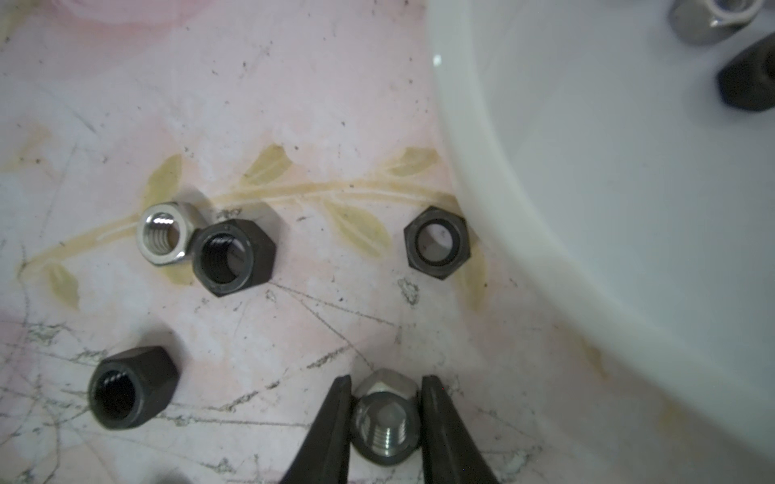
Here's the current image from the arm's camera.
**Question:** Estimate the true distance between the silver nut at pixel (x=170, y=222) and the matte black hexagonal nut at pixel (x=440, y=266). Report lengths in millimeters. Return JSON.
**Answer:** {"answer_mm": 101}

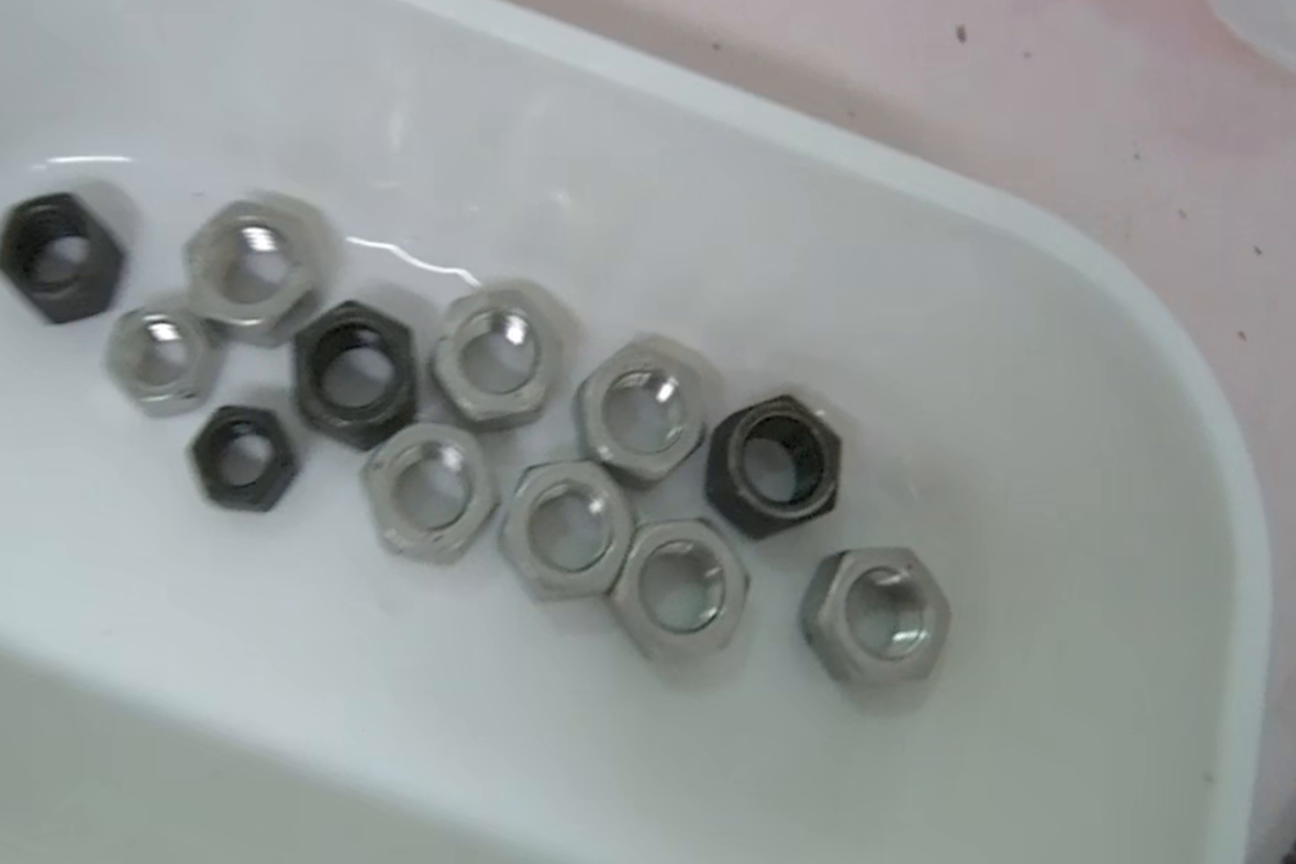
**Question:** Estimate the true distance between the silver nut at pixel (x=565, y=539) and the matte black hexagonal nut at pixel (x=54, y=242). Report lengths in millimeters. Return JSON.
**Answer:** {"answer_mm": 119}

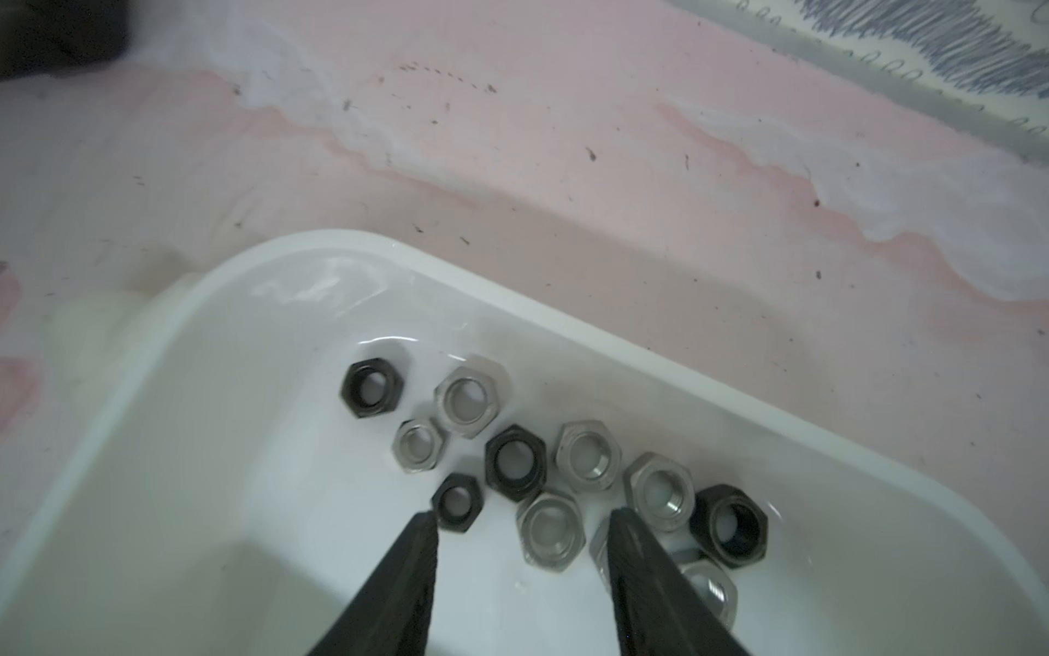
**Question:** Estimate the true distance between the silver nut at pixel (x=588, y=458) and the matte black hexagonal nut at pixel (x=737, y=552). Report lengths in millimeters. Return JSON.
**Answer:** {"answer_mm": 62}

